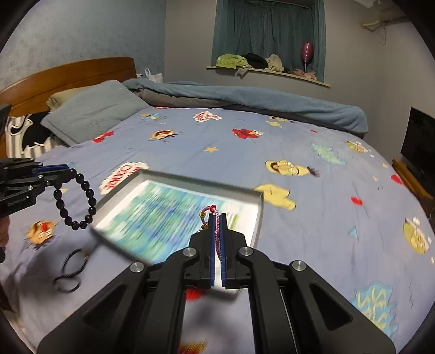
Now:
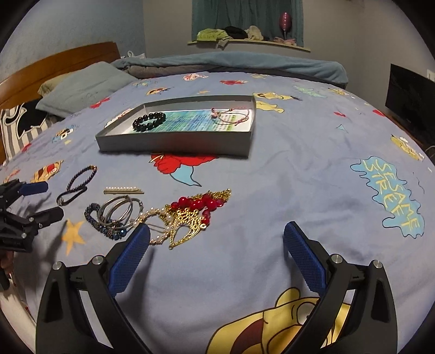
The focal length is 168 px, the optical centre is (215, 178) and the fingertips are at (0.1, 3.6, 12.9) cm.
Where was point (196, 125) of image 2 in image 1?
[191, 228]
